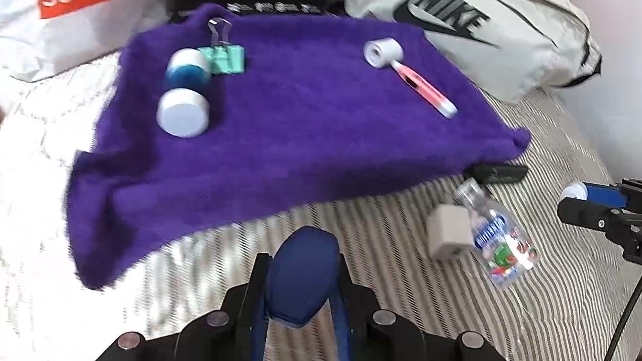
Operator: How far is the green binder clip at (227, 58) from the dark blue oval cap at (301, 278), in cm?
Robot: 23.0 cm
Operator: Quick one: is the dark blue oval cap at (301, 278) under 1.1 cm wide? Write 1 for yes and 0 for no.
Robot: 0
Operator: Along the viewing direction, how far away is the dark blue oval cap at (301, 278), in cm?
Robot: 9.3 cm
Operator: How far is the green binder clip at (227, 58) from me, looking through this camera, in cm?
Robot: 25.2 cm
